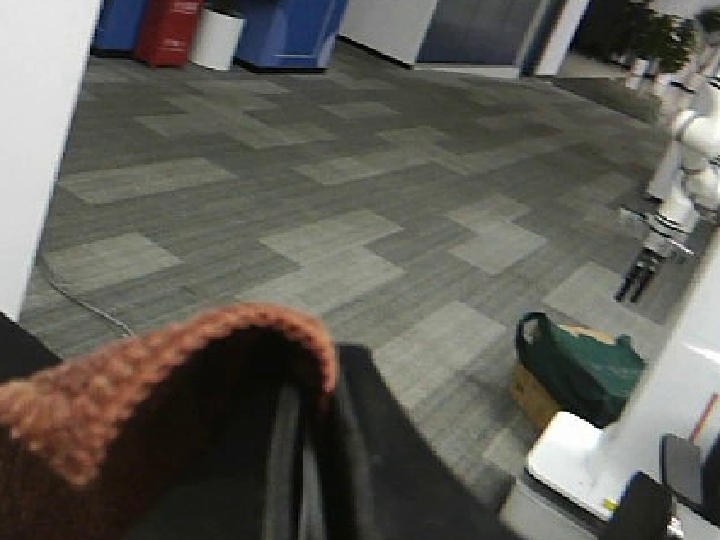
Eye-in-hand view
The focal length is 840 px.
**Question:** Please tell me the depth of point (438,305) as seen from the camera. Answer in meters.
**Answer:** 3.497 m.

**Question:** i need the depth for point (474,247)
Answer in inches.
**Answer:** 167.5 in.

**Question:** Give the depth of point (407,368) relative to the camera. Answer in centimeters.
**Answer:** 296.3 cm.

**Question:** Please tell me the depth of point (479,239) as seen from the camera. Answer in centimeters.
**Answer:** 440.1 cm.

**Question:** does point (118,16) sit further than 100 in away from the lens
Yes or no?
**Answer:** Yes.

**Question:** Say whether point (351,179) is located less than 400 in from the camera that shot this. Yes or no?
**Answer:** Yes.

